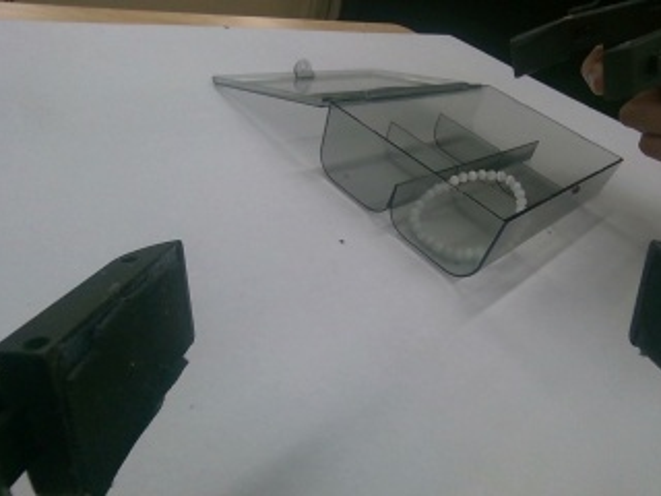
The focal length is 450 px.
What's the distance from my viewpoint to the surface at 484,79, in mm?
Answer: 550 mm
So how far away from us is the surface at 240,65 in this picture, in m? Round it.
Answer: 0.39 m
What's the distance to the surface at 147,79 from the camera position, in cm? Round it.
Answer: 33 cm
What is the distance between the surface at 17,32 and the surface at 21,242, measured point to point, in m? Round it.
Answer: 0.23 m
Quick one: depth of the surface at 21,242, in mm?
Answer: 185 mm
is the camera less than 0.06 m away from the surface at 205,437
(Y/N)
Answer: N
